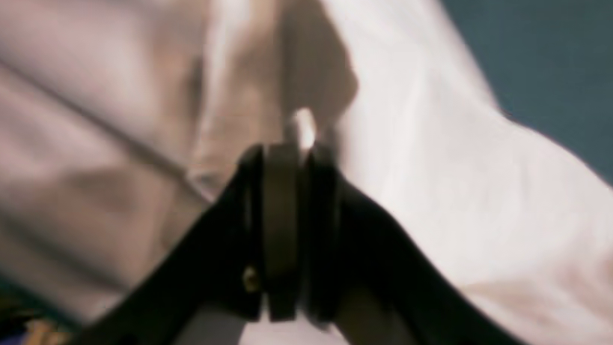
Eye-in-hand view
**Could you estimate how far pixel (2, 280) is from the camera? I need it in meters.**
0.178 meters.

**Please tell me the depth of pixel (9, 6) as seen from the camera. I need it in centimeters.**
18.6 centimeters.

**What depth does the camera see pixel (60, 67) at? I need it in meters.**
0.184 meters.

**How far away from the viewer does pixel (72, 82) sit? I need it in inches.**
7.3 inches.

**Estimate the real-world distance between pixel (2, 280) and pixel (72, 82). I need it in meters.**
0.094 meters.

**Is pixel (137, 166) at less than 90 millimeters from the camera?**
No.

